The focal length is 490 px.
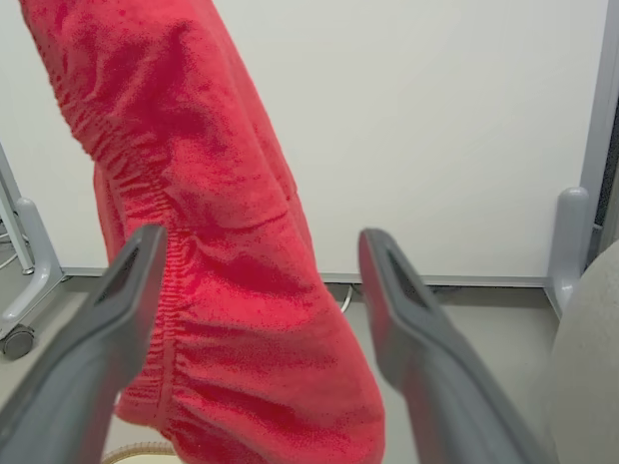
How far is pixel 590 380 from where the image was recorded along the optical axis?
0.43 metres

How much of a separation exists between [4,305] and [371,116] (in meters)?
0.87

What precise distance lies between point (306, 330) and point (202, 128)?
2.43 inches

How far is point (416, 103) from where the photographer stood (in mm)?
696

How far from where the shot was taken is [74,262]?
961 mm

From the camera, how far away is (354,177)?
2.523ft

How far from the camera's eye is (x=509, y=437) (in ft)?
0.22

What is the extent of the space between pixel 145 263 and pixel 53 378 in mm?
28

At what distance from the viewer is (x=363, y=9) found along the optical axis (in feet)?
2.10

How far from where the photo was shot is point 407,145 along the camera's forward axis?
0.73 meters

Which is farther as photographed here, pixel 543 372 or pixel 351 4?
pixel 543 372

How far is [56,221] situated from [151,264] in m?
0.94

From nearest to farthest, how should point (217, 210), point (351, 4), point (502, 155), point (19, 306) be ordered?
point (217, 210) → point (351, 4) → point (502, 155) → point (19, 306)

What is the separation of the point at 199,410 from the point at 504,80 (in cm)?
65.2

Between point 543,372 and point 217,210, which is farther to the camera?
point 543,372

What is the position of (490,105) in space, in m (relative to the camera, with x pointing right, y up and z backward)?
(0.247, 0.175, -0.684)

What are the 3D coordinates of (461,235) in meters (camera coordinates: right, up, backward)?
(0.240, -0.006, -0.798)

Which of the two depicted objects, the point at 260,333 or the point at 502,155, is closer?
the point at 260,333

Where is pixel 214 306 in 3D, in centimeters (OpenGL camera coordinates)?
(-2.6, -2.0, -13.1)

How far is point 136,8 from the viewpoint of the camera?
0.370 feet

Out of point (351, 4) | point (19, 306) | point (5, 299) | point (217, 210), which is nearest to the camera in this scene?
point (217, 210)

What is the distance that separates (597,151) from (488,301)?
31.9 cm

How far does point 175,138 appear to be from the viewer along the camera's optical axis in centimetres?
12.4
